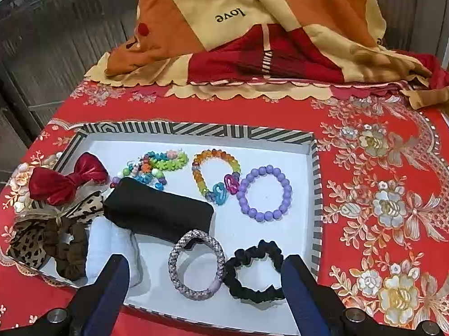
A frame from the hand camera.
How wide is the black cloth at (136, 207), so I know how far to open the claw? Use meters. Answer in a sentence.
The estimated width of the black cloth at (136, 207) is 0.047 meters.
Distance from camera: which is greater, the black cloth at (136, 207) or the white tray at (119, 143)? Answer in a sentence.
From the camera's viewpoint, the farther of the black cloth at (136, 207) and the white tray at (119, 143) is the white tray.
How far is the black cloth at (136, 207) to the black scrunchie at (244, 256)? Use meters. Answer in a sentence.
The distance from the black cloth at (136, 207) to the black scrunchie at (244, 256) is 0.114 meters.
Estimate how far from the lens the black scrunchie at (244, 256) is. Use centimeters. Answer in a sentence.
The camera sees the black scrunchie at (244, 256) at a depth of 25.3 centimeters.
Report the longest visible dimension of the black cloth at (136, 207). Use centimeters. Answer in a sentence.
Taking its longest dimension, the black cloth at (136, 207) measures about 10.7 centimeters.
